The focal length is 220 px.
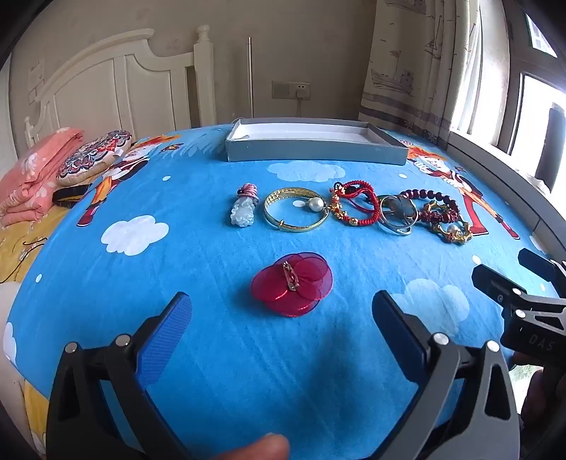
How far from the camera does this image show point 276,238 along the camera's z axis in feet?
0.597

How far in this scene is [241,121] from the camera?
412mm

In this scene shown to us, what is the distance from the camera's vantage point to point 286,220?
0.199 m

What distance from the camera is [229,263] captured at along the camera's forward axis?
6.29 inches

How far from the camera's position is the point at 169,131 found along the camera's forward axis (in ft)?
2.856

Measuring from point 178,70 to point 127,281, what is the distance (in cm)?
99.5

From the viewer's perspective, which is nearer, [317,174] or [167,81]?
[317,174]

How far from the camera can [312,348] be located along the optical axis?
4.41 inches

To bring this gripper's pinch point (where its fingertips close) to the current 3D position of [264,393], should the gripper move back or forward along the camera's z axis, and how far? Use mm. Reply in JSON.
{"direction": "back", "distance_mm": 39}

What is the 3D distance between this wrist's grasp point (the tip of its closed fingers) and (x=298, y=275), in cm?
1.4

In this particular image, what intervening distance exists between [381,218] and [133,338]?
212 millimetres

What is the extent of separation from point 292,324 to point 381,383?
6.6cm

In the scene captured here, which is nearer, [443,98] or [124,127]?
[443,98]

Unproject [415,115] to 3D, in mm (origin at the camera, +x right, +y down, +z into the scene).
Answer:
(468, -414, 581)

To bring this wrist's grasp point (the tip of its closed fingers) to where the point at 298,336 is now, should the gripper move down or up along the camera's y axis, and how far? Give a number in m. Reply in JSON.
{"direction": "down", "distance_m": 0.026}

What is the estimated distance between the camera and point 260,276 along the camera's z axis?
0.423 feet

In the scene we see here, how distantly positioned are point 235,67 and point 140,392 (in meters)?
1.079

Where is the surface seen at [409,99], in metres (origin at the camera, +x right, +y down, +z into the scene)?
(0.458, -0.482, 0.580)

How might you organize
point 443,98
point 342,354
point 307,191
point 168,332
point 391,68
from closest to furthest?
point 168,332
point 342,354
point 307,191
point 443,98
point 391,68

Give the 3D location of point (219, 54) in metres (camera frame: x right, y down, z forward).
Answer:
(-0.283, -0.798, 0.703)

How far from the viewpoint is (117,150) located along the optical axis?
57.4 cm

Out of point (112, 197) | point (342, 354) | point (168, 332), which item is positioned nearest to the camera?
point (168, 332)

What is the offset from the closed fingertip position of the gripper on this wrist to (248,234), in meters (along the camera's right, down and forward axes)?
(-0.029, -0.033, 0.054)

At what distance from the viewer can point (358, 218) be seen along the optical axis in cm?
20.3

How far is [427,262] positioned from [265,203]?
0.160m

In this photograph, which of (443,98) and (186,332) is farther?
(443,98)

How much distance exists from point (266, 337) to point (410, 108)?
84.6cm
